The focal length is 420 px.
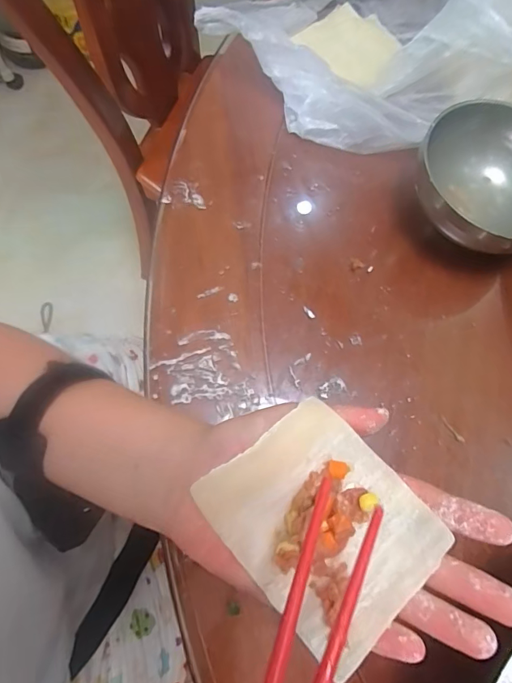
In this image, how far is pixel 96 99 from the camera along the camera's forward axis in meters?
0.56

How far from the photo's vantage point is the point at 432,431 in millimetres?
293

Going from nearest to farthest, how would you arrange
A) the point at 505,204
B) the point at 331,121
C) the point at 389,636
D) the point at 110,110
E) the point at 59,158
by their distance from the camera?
the point at 389,636 < the point at 505,204 < the point at 331,121 < the point at 110,110 < the point at 59,158

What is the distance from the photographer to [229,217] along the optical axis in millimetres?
331

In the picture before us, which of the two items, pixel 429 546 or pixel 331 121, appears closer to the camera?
pixel 429 546

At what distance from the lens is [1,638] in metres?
0.20

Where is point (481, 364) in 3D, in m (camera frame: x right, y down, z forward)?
(0.168, 0.017, 0.307)

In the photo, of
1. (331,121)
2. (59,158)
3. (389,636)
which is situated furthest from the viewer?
(59,158)

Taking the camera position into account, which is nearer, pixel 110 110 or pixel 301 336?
pixel 301 336

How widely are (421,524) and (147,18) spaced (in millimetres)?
711

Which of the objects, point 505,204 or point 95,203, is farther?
point 95,203

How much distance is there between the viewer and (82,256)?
1060 millimetres

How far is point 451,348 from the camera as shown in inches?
12.16

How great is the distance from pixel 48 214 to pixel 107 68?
54.4cm

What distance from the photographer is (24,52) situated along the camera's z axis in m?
0.98

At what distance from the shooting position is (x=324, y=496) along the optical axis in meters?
0.17

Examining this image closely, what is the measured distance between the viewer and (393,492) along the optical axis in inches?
7.93

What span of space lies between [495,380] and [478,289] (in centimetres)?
7.3

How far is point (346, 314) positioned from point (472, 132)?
16.5cm

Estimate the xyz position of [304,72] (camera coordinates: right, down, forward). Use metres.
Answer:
(0.040, -0.219, 0.325)

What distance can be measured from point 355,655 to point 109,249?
41.43 inches

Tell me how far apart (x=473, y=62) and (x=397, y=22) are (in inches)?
4.76

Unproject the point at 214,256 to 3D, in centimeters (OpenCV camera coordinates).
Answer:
(-3.1, -6.6, 32.3)
